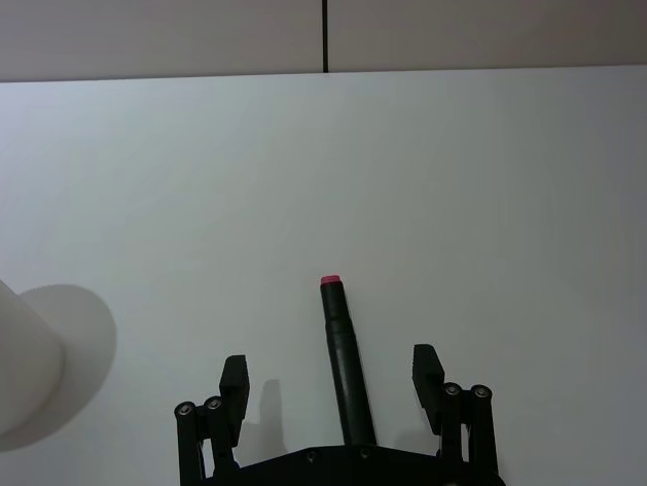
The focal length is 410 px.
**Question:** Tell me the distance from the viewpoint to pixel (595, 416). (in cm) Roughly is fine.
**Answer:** 23 centimeters

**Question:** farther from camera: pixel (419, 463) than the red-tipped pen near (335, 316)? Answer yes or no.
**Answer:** no

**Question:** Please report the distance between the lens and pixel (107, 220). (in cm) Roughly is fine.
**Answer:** 30 centimeters

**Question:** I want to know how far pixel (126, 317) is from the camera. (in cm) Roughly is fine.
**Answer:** 26 centimeters

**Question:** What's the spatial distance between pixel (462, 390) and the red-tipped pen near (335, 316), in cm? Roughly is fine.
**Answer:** 11 centimeters

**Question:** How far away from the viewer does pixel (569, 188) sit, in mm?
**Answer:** 312 millimeters

